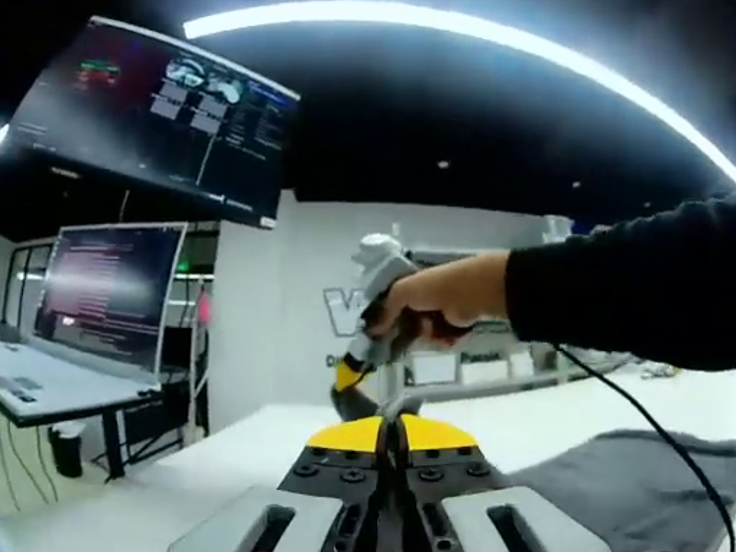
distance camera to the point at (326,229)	3.10 meters.
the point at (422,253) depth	2.50 meters.
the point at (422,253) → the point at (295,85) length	1.69 meters.
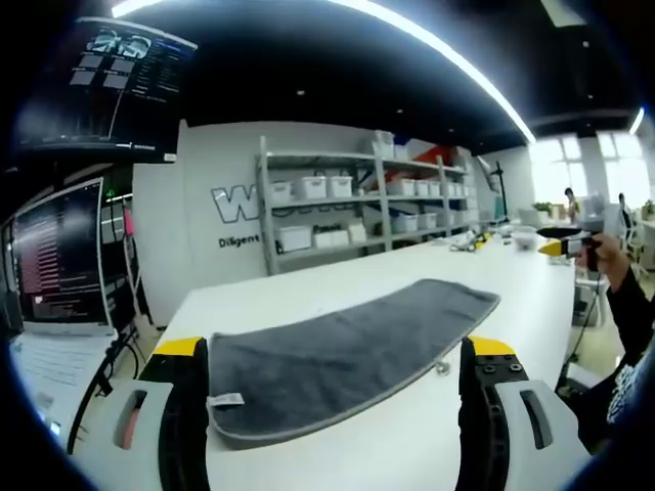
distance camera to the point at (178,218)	2.02 meters.
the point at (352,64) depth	1.83 meters.
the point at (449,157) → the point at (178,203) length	5.42 meters.
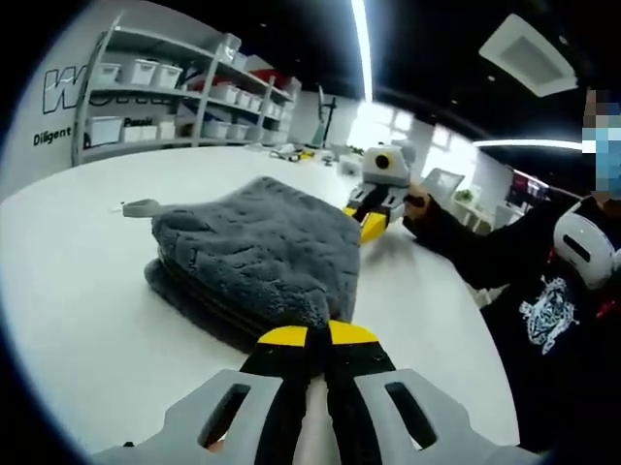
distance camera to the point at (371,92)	4.14 meters.
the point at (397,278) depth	0.26 meters.
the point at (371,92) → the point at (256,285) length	5.53 meters.
